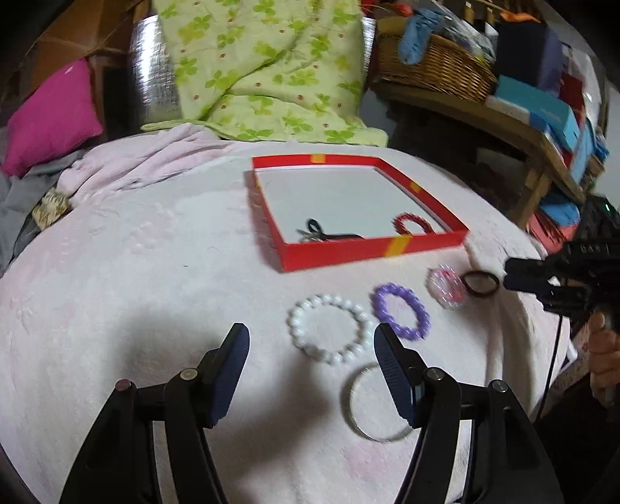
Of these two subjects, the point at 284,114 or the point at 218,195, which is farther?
the point at 284,114

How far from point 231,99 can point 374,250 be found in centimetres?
79.7

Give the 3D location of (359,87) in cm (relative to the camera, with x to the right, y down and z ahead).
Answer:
(20.6, -73.5, 76.1)

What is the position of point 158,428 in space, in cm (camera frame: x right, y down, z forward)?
(-10.0, 10.7, 10.5)

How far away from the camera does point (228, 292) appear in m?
0.205

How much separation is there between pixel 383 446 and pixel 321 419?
0.161 ft

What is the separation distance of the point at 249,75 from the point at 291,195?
2.252ft

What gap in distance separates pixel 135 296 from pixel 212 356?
0.160 meters

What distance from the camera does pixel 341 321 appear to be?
7.57 inches

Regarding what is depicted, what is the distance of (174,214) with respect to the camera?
0.937 feet

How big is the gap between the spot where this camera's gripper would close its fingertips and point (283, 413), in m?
0.065

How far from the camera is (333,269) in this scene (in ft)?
0.766

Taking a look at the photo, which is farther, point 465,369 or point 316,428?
point 465,369

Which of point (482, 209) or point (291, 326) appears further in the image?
point (482, 209)

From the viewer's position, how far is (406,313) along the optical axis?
200mm

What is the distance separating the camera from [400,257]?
0.256 meters

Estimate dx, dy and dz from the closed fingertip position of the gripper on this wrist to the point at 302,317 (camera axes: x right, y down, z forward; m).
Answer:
(-0.005, 0.007, 0.062)

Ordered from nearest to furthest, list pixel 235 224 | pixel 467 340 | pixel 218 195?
pixel 467 340, pixel 235 224, pixel 218 195

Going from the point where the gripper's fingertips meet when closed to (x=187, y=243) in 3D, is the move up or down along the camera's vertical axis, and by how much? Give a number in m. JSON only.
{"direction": "up", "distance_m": 0.061}

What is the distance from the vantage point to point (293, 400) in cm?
14.3

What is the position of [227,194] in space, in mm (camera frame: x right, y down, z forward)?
(-122, -107, 329)

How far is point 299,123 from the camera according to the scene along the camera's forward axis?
696 mm

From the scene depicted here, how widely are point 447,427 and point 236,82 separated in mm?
955

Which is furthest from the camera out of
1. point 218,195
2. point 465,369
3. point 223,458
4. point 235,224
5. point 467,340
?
point 218,195

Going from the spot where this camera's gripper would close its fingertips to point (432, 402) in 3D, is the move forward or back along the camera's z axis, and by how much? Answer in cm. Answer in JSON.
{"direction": "back", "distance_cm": 7.3}

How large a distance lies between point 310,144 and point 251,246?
1.522 feet

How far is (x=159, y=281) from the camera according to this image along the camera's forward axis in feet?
0.663
